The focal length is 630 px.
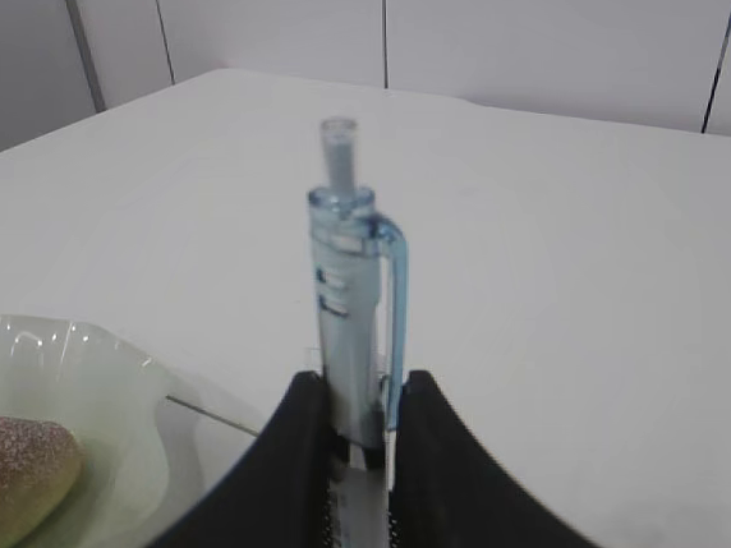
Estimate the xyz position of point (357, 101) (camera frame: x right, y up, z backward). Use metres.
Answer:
(-0.011, 0.235, -0.847)

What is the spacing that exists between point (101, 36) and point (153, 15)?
0.476 feet

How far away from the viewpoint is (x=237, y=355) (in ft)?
1.338

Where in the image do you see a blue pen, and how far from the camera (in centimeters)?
(350, 322), 10.1 centimeters

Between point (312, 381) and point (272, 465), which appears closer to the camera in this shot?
point (272, 465)

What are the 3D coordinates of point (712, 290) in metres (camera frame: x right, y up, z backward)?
(0.245, -0.012, -0.447)

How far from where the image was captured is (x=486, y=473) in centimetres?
8.3

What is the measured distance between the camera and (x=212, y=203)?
0.596 meters

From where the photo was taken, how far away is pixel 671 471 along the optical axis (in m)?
0.318

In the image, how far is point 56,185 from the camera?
0.647 meters

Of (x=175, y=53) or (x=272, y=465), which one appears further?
(x=175, y=53)

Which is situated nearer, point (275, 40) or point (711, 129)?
point (711, 129)

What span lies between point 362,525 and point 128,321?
1.202 ft

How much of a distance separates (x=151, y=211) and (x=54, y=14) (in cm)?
69.9

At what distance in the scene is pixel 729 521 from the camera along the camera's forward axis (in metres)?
0.294

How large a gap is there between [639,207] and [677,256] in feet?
0.267

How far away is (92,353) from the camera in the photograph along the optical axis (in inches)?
13.45

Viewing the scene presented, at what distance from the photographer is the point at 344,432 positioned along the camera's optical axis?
0.111m
